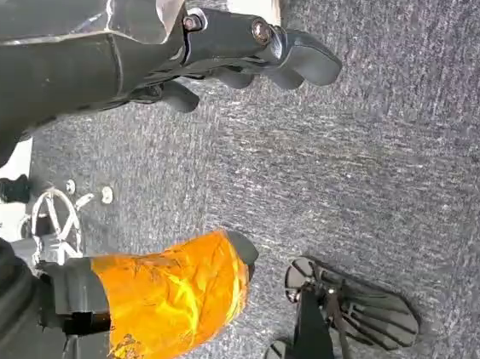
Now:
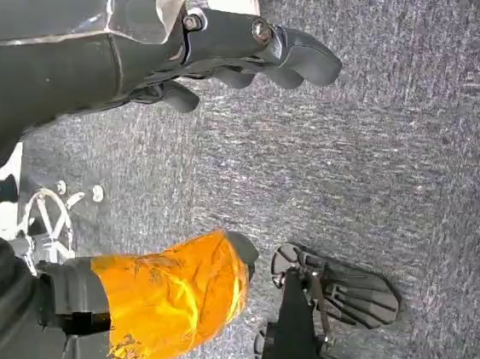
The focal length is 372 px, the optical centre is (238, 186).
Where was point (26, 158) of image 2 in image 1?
[35, 157]
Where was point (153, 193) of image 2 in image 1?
[164, 198]
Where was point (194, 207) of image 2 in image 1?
[206, 214]
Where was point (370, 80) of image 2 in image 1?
[396, 92]
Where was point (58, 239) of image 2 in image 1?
[66, 240]
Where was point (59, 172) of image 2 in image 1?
[68, 171]
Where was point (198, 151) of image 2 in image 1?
[211, 157]
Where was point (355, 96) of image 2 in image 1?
[378, 108]
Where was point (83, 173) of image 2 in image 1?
[92, 174]
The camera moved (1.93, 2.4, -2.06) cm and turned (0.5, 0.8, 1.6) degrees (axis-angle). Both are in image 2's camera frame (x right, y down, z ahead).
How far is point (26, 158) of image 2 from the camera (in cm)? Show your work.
Same point in image 1: (35, 157)
Lens distortion: small
With the camera's turn undone = (35, 157) rotated by (-0.5, -0.8, -1.6) degrees = (28, 166)
Shift in y = 166 - 158 = 8 px, too small to triangulate
Depth ~ 127.9 cm
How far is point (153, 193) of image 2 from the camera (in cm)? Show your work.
Same point in image 1: (164, 198)
Lens distortion: small
With the camera's turn undone = (164, 198) rotated by (-0.5, -0.8, -1.6) degrees = (159, 203)
Shift in y = 203 - 193 = 10 px
Pixels from centre = 203 - 186 = 17 px
Depth = (focal length * move down - pixels from centre * move ahead) / shift = (372 * 2.4 - 17 * (-2.06)) / 10 = (892.8 - (-35.02)) / 10 = 927.82 / 10 = 92.8 cm
